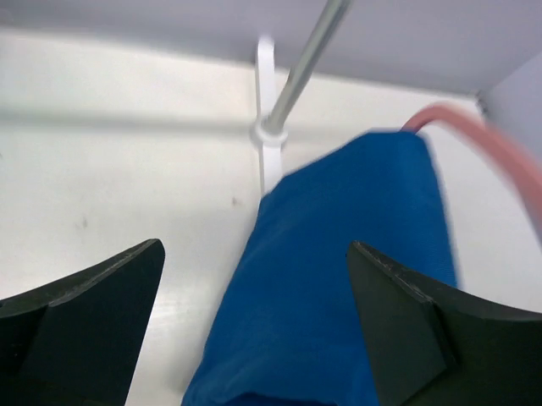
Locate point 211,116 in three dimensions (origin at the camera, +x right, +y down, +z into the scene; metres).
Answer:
(-0.082, -0.134, 0.480)

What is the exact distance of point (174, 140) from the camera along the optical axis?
0.45 metres

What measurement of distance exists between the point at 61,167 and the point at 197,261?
0.641 ft

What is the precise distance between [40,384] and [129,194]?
0.36 metres

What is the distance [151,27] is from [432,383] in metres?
0.57

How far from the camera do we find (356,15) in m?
0.56

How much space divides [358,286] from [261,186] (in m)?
0.34

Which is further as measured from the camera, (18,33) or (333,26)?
(18,33)

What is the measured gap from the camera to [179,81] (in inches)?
19.01

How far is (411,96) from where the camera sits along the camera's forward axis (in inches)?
25.63

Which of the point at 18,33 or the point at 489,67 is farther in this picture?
the point at 489,67

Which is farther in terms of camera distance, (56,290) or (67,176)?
(67,176)

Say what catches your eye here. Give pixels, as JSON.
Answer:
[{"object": "hanger", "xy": [495, 156]}, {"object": "trousers", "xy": [339, 279]}]

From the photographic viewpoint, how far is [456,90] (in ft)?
2.34

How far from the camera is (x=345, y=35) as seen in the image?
593 mm

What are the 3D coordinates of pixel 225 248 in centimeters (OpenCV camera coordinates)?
(-5.3, 5.0, 41.9)

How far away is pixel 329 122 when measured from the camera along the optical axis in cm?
55.4

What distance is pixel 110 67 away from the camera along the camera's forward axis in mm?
452
